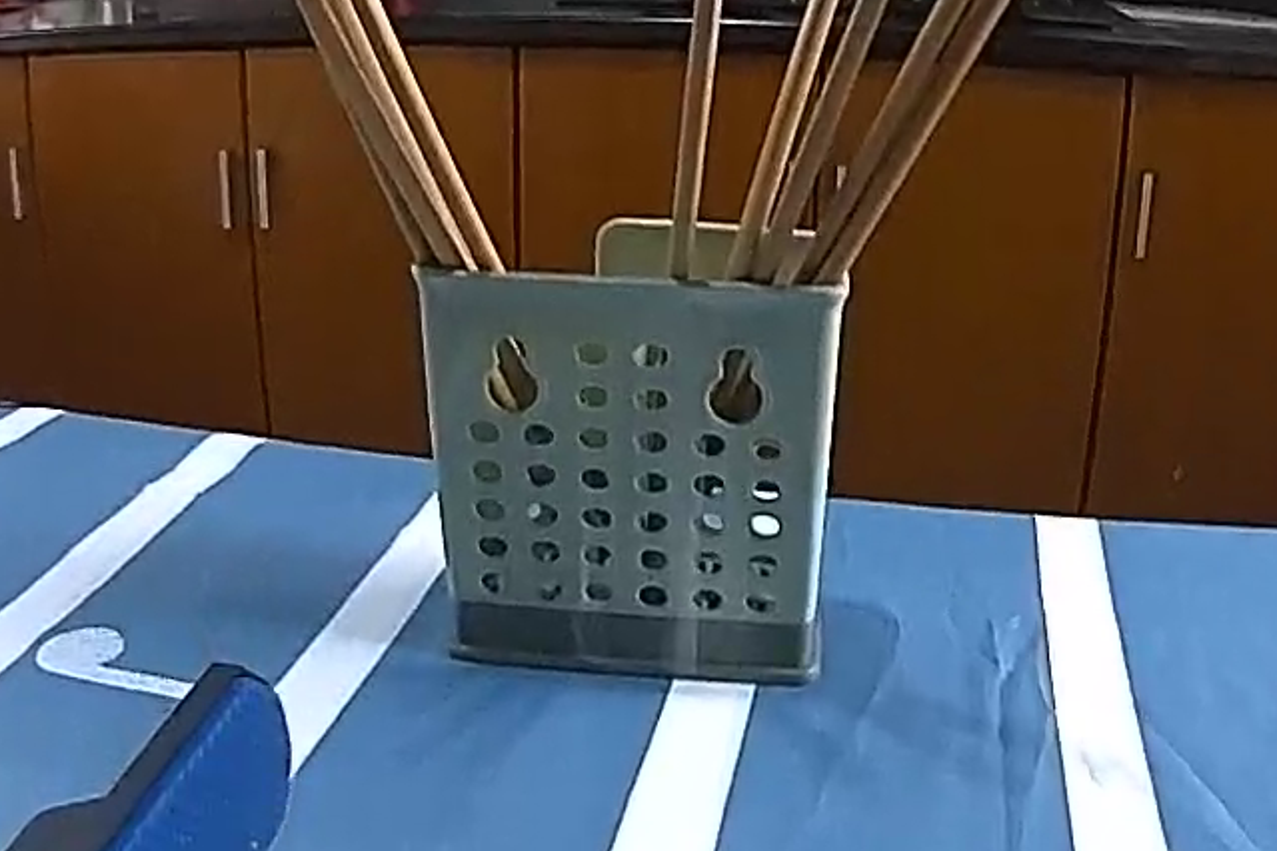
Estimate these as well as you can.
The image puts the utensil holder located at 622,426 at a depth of 0.39 metres.
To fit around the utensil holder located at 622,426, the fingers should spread 0.13 metres.
